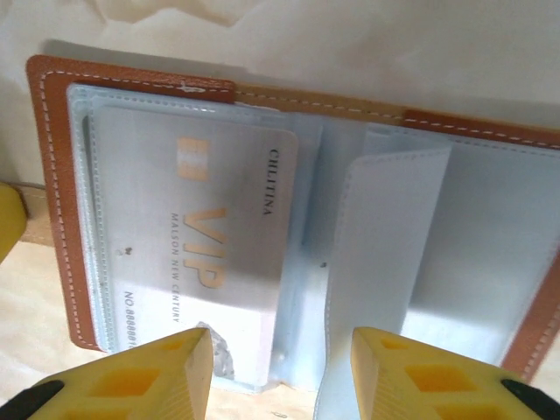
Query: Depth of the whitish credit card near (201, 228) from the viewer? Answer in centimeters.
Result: 9.8 centimeters
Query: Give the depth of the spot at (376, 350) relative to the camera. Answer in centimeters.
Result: 7.5 centimeters
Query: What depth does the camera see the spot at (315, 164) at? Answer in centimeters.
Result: 9.2 centimeters
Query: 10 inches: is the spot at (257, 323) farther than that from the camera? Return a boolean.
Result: false
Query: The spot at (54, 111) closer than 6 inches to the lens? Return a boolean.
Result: true
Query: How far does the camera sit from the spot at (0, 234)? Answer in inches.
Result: 4.2 inches
